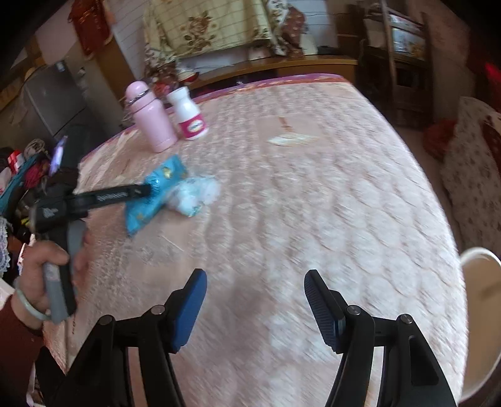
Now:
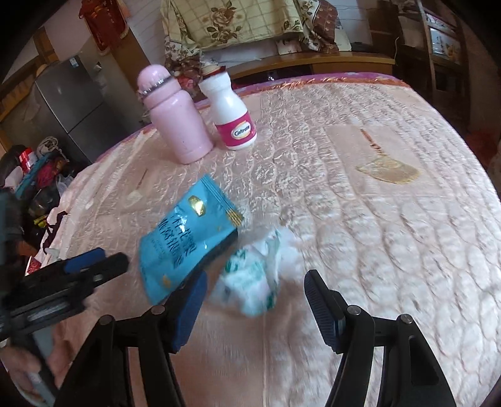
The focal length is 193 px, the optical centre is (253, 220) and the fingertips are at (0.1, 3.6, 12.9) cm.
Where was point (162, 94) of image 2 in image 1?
[142, 102]
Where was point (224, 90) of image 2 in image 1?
[183, 98]
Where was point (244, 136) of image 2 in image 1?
[196, 130]
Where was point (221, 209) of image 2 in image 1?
[179, 173]
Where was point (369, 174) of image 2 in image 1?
[274, 143]
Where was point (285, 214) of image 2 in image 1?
[214, 171]
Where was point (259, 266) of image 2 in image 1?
[195, 191]
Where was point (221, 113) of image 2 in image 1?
[180, 115]
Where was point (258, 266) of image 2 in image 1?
[194, 191]
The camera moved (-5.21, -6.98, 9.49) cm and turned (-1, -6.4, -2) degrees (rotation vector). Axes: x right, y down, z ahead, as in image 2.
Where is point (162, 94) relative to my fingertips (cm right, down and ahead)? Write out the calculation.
In image 1: (142, 102)
Lens distortion: too large to triangulate
Depth by eye ≈ 19.0 cm
Right of the camera ≈ -11.8 cm
Down from the camera ≈ -16.4 cm
From the fingertips = (right, down, depth) - fingertips = (-11.8, -16.4, 19.0) - (0.1, 3.6, 12.9) = (-11.9, -20.0, 6.1) cm
Between the fingers? no
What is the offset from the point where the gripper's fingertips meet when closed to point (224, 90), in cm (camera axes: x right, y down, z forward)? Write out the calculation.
In image 1: (183, 98)
Lens distortion: too large to triangulate
Depth by eye ≈ 19.4 cm
Right of the camera ≈ -3.6 cm
Down from the camera ≈ -16.0 cm
From the fingertips = (right, down, depth) - fingertips = (-3.6, -16.0, 19.4) - (0.1, 3.6, 12.9) = (-3.7, -19.6, 6.5) cm
Between the fingers? no
